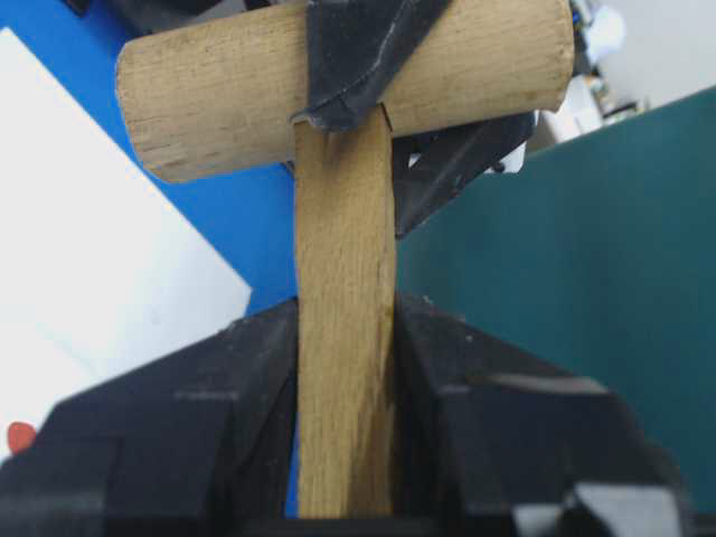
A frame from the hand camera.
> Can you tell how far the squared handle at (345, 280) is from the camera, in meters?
0.141 m
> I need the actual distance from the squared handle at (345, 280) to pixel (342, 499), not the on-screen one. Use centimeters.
4.1 cm
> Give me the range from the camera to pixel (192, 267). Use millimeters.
469 mm
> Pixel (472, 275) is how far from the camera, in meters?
0.561 m
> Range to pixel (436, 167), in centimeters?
15.2 cm
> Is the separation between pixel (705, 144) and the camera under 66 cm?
yes
